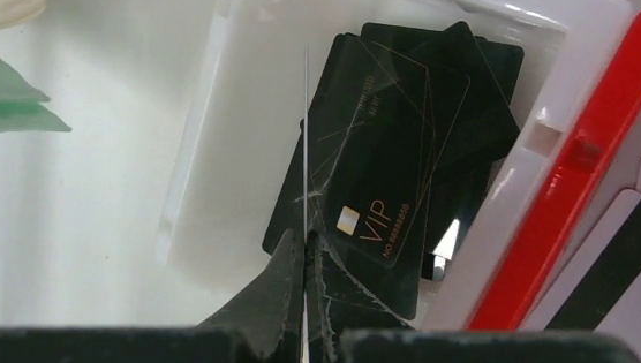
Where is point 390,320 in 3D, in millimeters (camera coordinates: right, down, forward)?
(11, 23, 82)

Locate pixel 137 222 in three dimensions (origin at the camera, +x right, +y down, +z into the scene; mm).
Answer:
(-122, 28, 331)

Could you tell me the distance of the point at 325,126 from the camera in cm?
22.1

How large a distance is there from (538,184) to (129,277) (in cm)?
29.4

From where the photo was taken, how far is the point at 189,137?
187mm

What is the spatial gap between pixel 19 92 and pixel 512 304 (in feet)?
0.82

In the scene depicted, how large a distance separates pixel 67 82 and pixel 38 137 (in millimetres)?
60

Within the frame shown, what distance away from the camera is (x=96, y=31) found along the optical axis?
330 millimetres

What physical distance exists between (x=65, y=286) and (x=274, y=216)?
0.782 ft

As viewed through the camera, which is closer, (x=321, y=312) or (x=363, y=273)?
(x=321, y=312)

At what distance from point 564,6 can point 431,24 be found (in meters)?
0.09

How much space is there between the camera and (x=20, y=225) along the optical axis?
1.351 ft

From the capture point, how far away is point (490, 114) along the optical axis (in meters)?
0.19

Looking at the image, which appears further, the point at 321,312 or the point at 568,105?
the point at 568,105

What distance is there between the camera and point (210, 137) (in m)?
0.19

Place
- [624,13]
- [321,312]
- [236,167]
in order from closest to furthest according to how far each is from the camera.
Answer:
[321,312]
[624,13]
[236,167]

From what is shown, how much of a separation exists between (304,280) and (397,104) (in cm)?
11.8

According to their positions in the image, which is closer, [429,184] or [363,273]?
[429,184]

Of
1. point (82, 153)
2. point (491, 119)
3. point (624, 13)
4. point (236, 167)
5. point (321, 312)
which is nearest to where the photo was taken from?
point (321, 312)

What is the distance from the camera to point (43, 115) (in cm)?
25.1

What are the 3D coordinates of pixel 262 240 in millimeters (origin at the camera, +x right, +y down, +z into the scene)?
(-30, 30, 254)

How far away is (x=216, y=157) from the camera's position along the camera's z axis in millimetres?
195

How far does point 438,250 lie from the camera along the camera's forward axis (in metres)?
0.20
